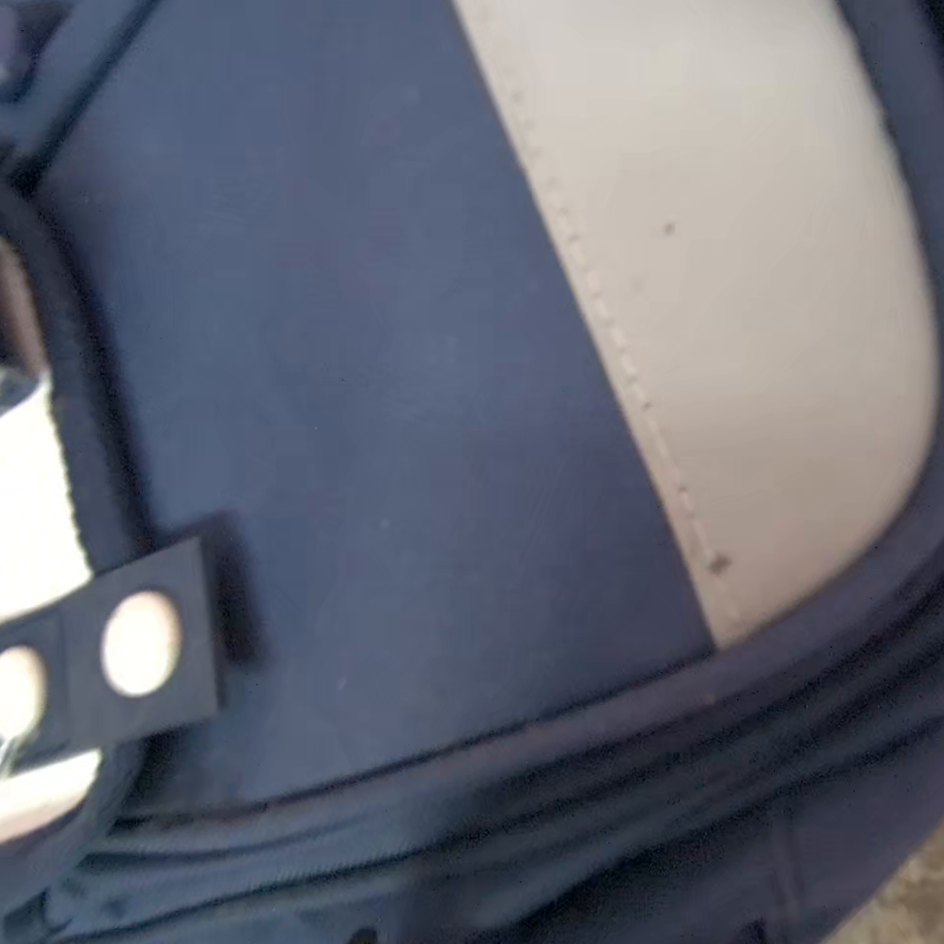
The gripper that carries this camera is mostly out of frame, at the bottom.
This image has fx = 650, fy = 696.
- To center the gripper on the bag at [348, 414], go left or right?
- Left, as far as I can tell.
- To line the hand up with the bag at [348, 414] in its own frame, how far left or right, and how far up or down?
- Move the gripper 23 mm to the left and 61 mm up.
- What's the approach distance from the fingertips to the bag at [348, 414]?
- 31 mm along the approach axis.
